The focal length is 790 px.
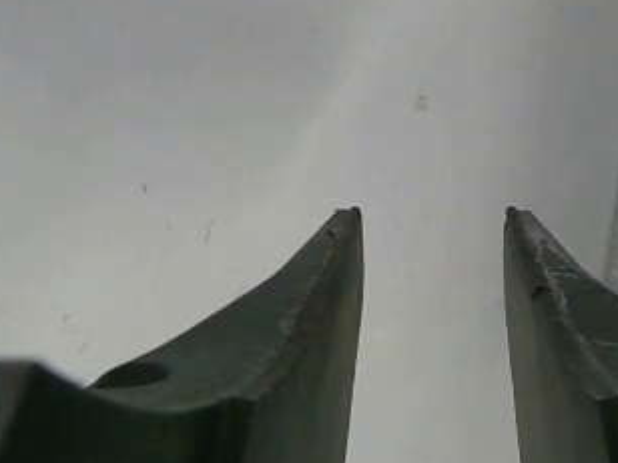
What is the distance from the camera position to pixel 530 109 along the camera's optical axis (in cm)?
21.1

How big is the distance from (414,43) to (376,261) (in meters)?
0.061

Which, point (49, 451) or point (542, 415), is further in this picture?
point (542, 415)

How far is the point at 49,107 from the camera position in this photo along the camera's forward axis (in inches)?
7.45

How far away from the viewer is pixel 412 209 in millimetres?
215

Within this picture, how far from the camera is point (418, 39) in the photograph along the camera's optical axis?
7.83 inches

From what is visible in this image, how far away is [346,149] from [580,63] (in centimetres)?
7.1

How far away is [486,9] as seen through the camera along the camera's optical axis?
0.199m

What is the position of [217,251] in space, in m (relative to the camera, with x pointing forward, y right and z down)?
(0.208, -0.022, 0.005)

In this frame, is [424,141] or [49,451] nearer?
[49,451]

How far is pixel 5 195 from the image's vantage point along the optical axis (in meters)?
0.194

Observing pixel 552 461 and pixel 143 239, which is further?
pixel 143 239

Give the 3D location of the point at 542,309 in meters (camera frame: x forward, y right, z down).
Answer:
(0.099, 0.030, 0.010)

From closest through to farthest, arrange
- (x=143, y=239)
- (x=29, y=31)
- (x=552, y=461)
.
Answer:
1. (x=552, y=461)
2. (x=29, y=31)
3. (x=143, y=239)

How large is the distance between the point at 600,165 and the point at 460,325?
0.206 ft

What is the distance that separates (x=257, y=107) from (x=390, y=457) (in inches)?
4.44

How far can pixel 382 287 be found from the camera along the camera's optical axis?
0.221 metres

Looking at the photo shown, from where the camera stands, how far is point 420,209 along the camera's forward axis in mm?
215

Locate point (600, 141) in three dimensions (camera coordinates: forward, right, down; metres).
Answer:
(0.219, 0.085, -0.026)

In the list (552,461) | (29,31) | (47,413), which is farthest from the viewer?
(29,31)

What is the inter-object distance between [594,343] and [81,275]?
5.81 inches

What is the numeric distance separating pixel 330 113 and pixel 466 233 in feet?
0.175

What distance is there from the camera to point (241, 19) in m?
0.190
